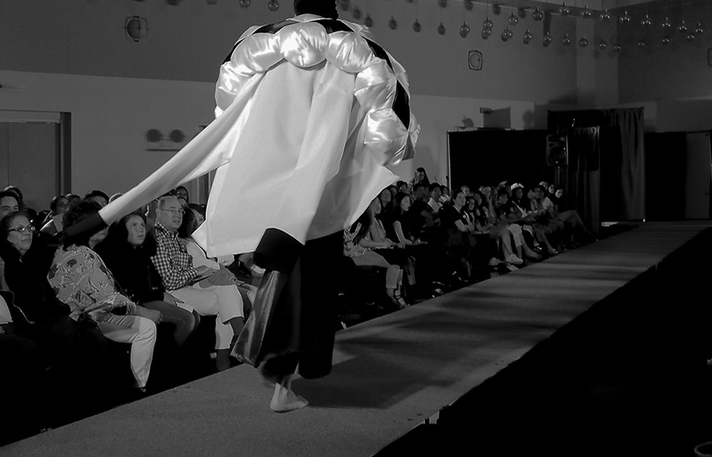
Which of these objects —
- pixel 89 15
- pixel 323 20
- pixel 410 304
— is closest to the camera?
pixel 323 20

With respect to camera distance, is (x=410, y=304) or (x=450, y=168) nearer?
(x=410, y=304)

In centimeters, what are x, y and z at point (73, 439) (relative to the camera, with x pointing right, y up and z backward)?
(-87, -65, -252)

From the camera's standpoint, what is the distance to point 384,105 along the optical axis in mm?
2670

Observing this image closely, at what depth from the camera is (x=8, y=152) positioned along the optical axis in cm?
944

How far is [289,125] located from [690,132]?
1270cm

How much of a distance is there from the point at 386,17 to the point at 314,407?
10.4 meters

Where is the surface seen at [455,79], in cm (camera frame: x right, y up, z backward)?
(167, 248, -1344)

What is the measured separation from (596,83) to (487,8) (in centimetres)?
270

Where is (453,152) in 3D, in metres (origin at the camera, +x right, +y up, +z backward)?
(1.59, 1.24, -13.10)

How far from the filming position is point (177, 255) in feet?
15.6

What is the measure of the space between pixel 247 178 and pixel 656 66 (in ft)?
43.4

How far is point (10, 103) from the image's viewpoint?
9.16 meters

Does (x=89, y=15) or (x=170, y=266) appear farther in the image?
(x=89, y=15)

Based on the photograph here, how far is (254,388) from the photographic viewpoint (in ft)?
10.3

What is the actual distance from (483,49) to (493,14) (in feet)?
2.08

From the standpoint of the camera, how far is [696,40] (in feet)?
45.0

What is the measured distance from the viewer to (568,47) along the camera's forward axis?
14926mm

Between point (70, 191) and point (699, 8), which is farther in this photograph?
point (699, 8)

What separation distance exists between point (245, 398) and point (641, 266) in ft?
15.8

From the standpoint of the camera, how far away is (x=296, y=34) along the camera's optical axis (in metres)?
2.68

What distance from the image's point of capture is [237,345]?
108 inches

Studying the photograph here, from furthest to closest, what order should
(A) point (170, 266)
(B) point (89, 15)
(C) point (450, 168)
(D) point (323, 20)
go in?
(C) point (450, 168)
(B) point (89, 15)
(A) point (170, 266)
(D) point (323, 20)
